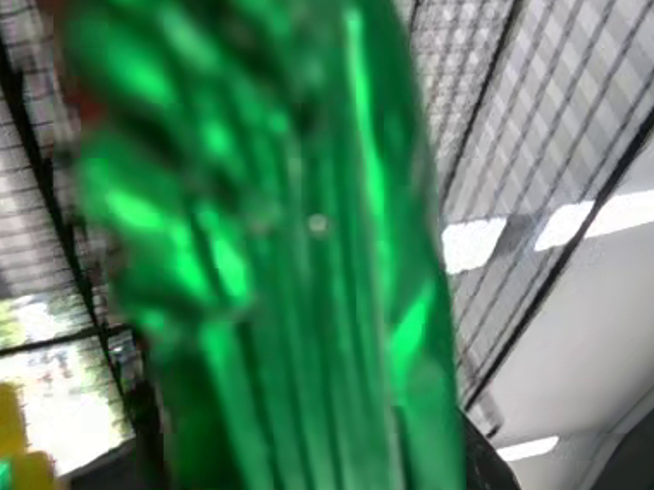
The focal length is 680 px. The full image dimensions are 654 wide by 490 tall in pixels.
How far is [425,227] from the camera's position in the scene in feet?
0.21

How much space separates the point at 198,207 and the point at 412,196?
19 millimetres

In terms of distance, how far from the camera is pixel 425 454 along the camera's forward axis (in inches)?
2.42

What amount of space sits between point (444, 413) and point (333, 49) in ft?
0.11

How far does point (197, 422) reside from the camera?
2.33 inches

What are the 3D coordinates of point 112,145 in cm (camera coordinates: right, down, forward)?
(-1.8, -0.8, 5.6)

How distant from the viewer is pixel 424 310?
0.203 ft

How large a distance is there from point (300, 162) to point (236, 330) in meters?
0.01

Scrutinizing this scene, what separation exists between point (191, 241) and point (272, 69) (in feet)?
0.05

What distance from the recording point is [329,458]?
58 mm

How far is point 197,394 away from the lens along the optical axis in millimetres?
59

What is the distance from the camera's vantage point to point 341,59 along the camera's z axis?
0.191 ft

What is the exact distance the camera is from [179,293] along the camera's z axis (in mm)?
57

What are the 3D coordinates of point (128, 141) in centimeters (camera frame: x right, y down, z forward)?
(-1.7, -0.9, 5.6)

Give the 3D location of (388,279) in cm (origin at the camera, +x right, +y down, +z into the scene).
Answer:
(0.5, 0.3, 6.0)

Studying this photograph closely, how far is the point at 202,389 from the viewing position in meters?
0.06
